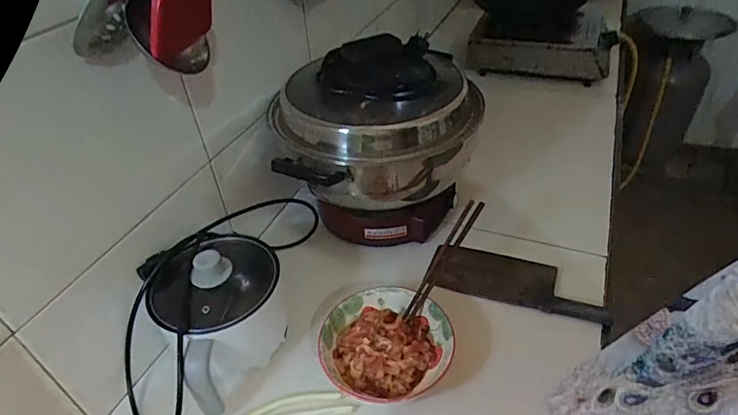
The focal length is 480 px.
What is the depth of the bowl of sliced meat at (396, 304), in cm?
65.0
